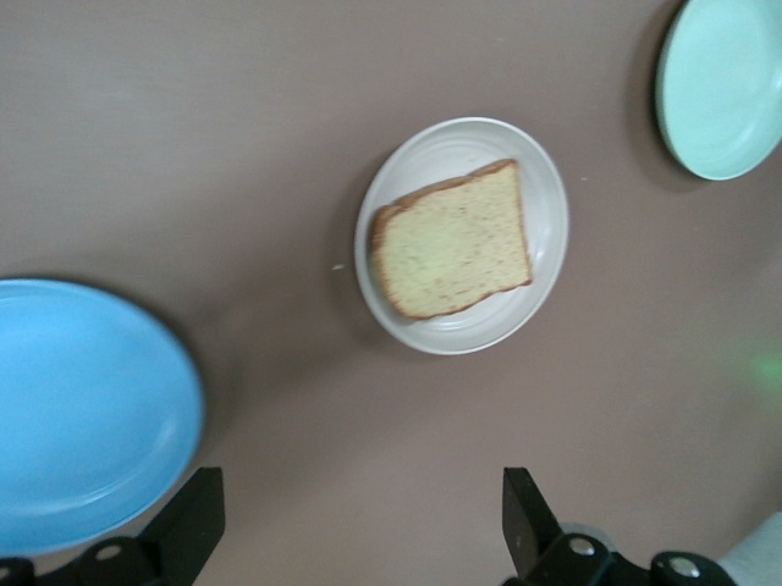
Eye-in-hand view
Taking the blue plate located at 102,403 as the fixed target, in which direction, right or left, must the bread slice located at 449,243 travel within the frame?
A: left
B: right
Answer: A
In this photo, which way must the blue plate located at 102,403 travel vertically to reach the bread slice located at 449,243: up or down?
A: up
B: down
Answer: A
